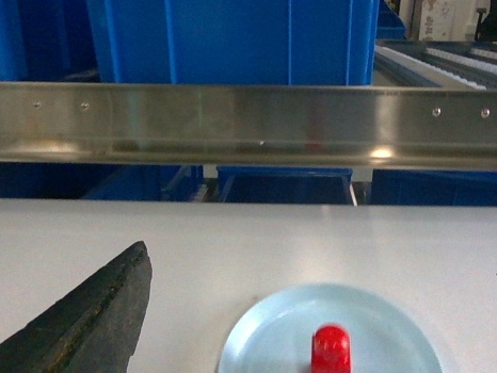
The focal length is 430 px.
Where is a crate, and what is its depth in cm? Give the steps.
Position in the image: (213, 11)
Opposite edges: (91, 8), (377, 13)
Span in the image = sqrt((377 - 91)**2 + (13 - 8)**2) = 286 px
Physical span ~ 30.7 cm
Depth = focal length * physical span / span in the image = 430 * 30.7 / 286 = 46.2 cm
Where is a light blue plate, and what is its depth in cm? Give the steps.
Position in the image: (263, 370)
Opposite edges: (224, 346), (431, 346)
Span in the image = 431 - 224 = 207 px
Physical span ~ 17.5 cm
Depth = focal length * physical span / span in the image = 430 * 17.5 / 207 = 36.4 cm
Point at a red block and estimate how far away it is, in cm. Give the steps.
Position in the image: (330, 365)
Opposite edges: (311, 360), (350, 360)
Span in the image = 350 - 311 = 39 px
Physical span ~ 2.9 cm
Depth = focal length * physical span / span in the image = 430 * 2.9 / 39 = 32.0 cm
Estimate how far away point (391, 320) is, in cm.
39.2
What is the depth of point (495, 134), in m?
0.499
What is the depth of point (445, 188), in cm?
76.4
